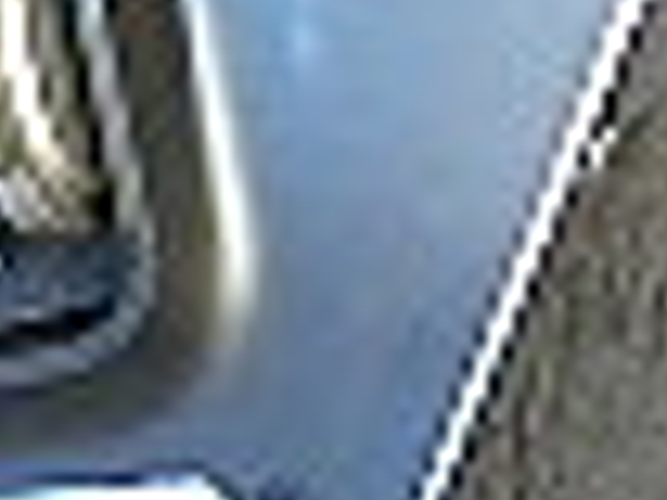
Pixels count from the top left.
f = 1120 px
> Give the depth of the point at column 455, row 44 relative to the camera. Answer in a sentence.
The point at column 455, row 44 sits 16.0 inches from the camera.
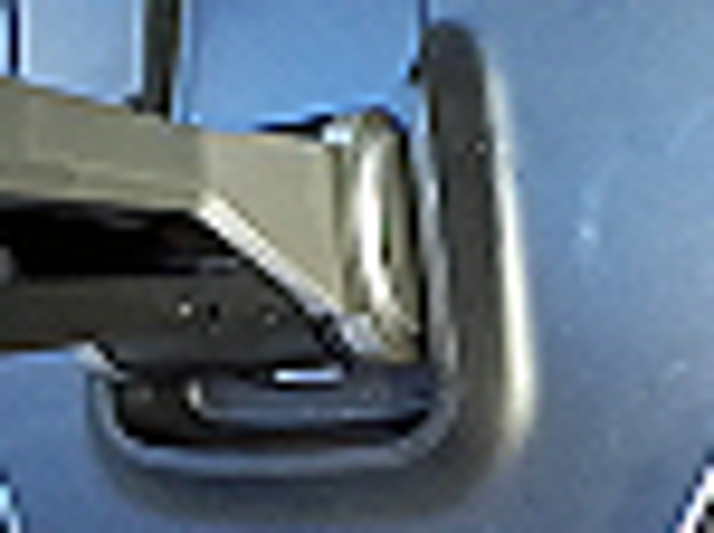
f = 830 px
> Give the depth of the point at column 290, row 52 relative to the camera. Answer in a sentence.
The point at column 290, row 52 sits 20.5 inches from the camera.
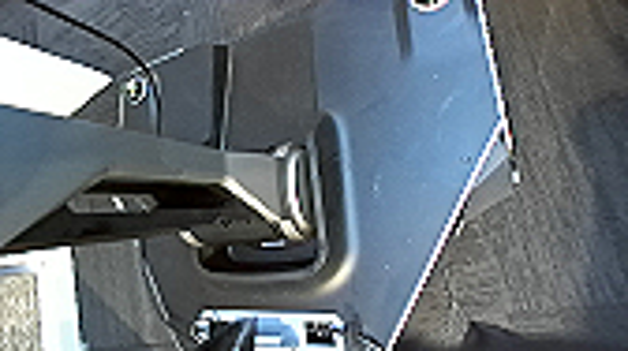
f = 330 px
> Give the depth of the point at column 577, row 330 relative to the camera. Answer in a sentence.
The point at column 577, row 330 sits 22.3 inches from the camera.
